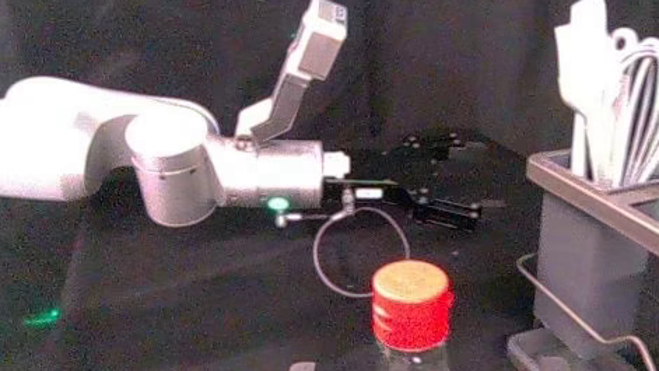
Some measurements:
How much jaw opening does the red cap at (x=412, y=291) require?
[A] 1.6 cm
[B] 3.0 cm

B

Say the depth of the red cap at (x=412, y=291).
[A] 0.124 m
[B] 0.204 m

B

